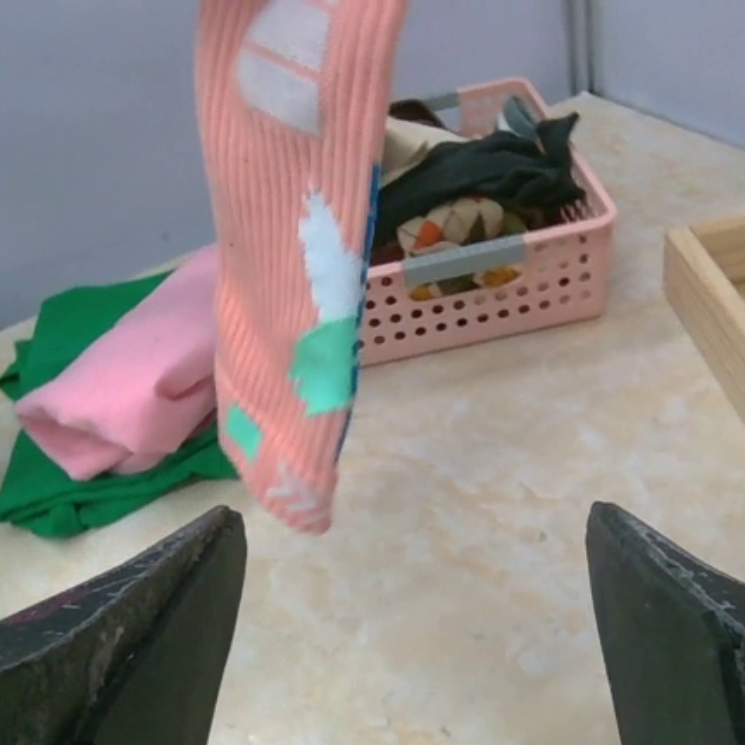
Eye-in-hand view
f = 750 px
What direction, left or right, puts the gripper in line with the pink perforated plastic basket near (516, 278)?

Right

